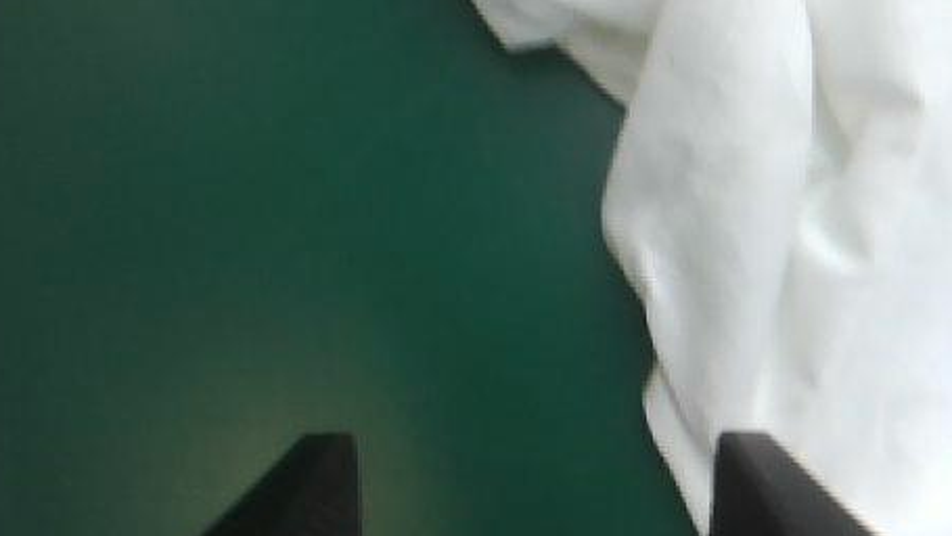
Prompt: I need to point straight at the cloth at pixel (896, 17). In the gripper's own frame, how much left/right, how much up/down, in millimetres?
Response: It's 71 mm to the right and 39 mm up in the gripper's frame.

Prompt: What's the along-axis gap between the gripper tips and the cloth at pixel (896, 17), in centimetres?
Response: 10.4 cm.

